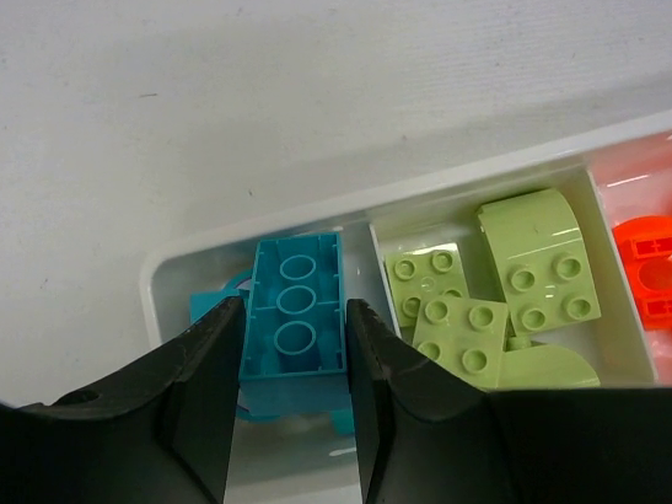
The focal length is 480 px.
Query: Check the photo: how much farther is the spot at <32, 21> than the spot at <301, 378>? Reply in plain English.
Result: With the spot at <301, 378> set to zero depth, the spot at <32, 21> sits at 14.2 cm.
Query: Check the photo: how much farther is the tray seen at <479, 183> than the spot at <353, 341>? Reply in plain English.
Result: With the spot at <353, 341> set to zero depth, the tray seen at <479, 183> sits at 5.5 cm.
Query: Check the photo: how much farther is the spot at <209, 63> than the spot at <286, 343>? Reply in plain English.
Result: With the spot at <286, 343> set to zero depth, the spot at <209, 63> sits at 11.5 cm.
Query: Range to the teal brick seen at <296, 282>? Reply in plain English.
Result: The z-distance from the camera to the teal brick seen at <296, 282> is 16.0 cm.
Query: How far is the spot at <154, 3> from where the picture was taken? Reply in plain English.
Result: Relative to the camera, the spot at <154, 3> sits at a depth of 26.6 cm.
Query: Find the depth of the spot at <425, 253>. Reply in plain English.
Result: From the lens, the spot at <425, 253> is about 20.5 cm away.
